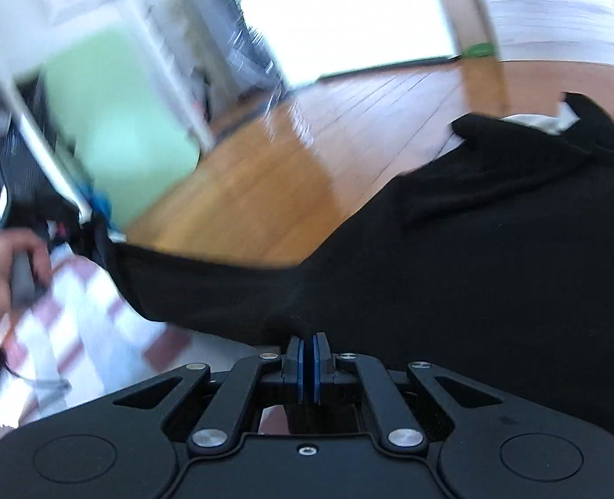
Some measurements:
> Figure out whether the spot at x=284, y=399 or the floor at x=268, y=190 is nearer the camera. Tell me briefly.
The spot at x=284, y=399 is closer to the camera.
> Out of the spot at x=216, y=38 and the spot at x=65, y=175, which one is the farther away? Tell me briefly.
The spot at x=216, y=38 is further away.
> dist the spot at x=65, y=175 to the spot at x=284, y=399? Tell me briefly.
It comes to 99.0 cm.
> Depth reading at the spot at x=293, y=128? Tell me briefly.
Close to 84.1 cm.
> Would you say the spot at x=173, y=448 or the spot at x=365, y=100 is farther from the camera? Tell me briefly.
The spot at x=365, y=100 is the farther one.
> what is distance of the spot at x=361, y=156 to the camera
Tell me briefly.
Approximately 52.1 cm.
